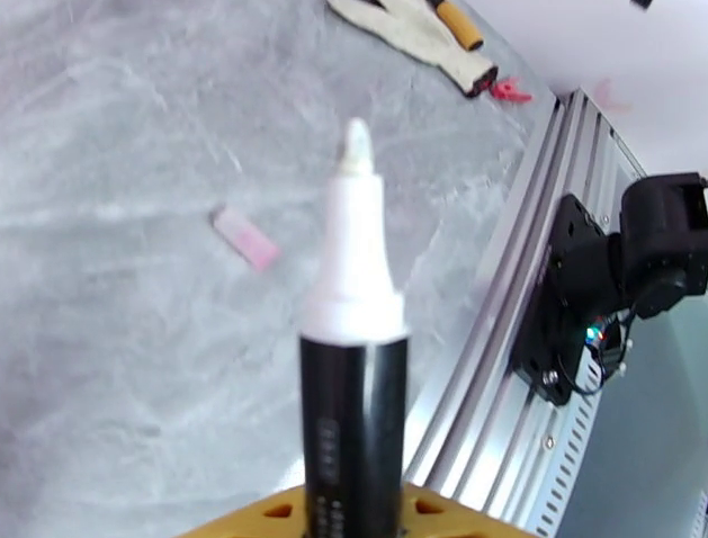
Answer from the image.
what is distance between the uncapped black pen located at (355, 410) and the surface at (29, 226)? About 9 in, straight-line.
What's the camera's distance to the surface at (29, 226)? It's roughly 8 in from the lens.
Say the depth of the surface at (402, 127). Somewhere near 13 in.
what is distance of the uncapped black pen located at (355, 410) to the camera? It's 2 in away.
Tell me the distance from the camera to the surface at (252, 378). It's 9 in away.
